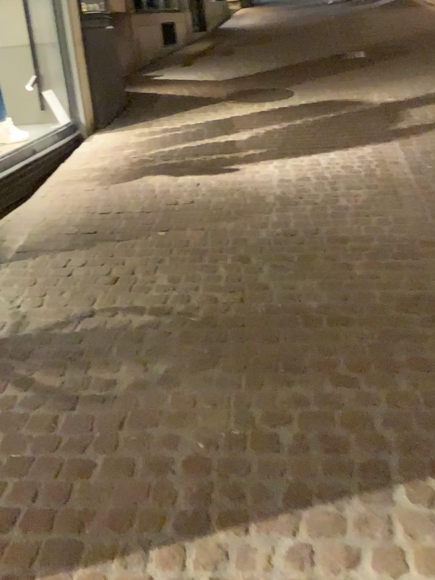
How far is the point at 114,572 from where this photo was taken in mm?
1674

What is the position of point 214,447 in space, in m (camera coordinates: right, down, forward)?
(-0.01, 0.47, 2.07)

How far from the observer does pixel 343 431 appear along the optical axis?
2.08 meters

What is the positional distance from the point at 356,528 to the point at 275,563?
230 mm

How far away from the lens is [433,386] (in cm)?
226

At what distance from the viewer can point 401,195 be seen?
3966 mm

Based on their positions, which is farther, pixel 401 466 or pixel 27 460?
pixel 27 460

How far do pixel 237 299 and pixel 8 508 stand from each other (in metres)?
1.35

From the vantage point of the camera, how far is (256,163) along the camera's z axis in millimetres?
4857

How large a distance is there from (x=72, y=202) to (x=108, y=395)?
2.25 metres

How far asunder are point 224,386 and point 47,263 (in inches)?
59.4

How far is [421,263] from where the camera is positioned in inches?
123

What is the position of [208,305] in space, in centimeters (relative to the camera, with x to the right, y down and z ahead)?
(-4, 7, 291)

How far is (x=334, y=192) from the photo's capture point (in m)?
4.14

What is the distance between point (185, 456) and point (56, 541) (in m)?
0.44

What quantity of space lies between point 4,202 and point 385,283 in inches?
102

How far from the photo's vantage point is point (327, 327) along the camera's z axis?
2.65m

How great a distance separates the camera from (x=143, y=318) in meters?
2.85

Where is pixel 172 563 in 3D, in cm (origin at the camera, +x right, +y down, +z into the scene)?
(-11, 66, 168)
